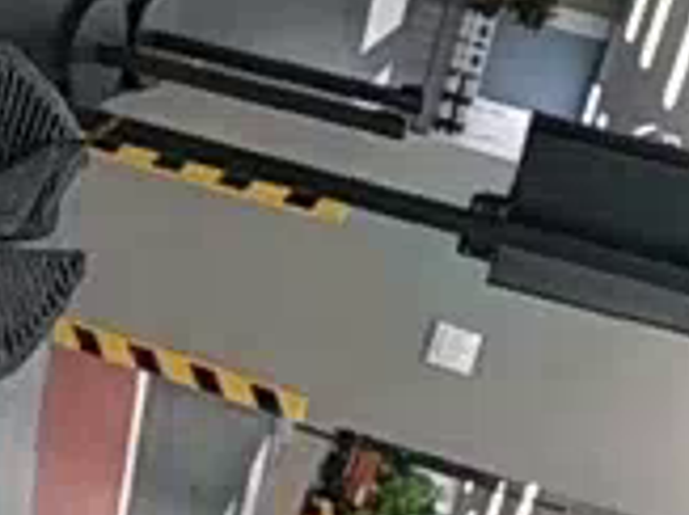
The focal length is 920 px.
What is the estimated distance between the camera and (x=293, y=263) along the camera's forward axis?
2.48 metres

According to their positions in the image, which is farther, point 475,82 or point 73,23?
point 475,82

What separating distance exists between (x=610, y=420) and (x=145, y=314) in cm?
131.5

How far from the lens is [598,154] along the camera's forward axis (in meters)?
1.59

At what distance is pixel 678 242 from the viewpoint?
1.55 meters

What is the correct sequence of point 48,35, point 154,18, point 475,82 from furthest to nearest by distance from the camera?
point 475,82 > point 154,18 > point 48,35

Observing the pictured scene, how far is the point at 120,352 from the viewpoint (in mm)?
2712

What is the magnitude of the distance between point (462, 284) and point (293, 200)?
49.6 centimetres

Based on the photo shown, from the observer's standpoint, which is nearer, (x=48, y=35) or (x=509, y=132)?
(x=48, y=35)

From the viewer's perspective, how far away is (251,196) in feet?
8.00

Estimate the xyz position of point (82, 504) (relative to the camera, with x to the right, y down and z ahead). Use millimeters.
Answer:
(-982, 927, 3516)

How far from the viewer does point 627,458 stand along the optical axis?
2457 mm

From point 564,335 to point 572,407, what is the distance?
20.8 cm

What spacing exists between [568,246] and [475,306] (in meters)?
0.91

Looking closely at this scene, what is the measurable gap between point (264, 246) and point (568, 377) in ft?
2.89

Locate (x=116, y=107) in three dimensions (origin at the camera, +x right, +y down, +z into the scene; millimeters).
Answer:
(-632, -420, 2544)

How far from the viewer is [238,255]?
98.64 inches

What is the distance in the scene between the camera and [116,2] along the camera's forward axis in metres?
2.45

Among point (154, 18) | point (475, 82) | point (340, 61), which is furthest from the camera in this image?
point (475, 82)

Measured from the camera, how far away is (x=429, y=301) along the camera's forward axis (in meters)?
2.44

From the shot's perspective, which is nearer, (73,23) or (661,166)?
(661,166)

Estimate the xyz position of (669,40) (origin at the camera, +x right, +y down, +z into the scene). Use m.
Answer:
(3.157, -2.117, 8.671)

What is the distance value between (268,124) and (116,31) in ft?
1.61
